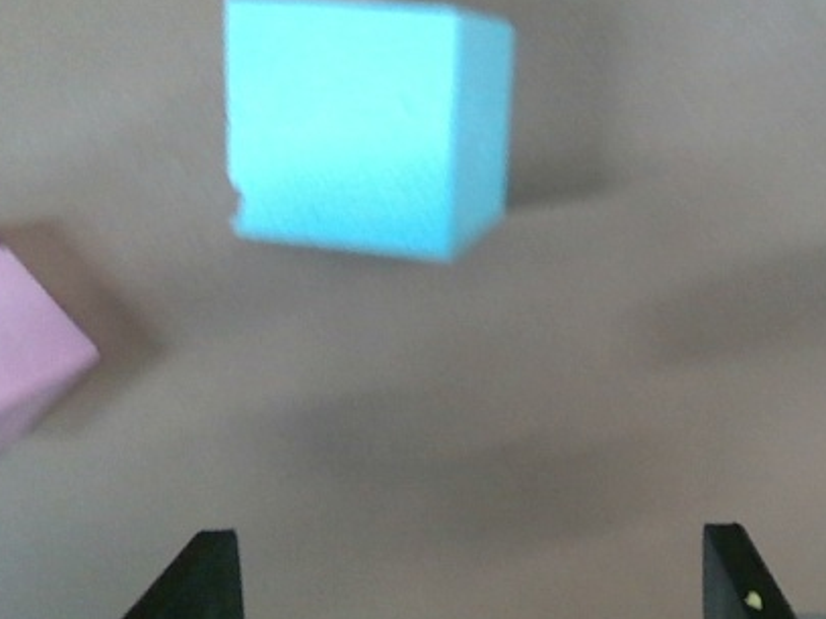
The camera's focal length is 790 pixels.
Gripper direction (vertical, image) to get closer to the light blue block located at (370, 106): up.
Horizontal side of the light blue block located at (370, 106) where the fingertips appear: right
